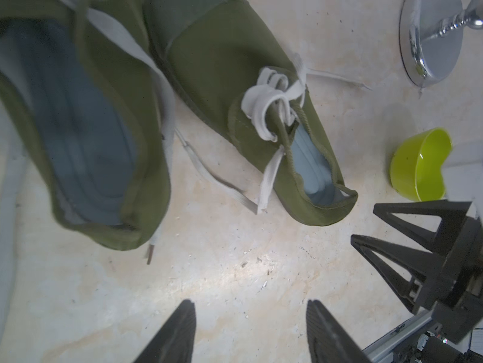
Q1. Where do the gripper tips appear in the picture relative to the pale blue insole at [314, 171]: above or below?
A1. below

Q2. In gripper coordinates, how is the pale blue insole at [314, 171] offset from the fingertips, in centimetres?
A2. right: 7.5 centimetres, up: 0.7 centimetres, forward: 13.7 centimetres

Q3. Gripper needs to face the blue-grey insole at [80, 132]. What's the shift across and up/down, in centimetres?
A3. left: 11.6 centimetres, up: 5.7 centimetres

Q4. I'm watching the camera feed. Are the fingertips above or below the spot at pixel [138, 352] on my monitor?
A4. above

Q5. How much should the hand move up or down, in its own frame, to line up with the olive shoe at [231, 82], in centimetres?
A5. up: 8.6 centimetres

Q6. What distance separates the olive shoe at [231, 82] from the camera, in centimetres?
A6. 16.3 centimetres

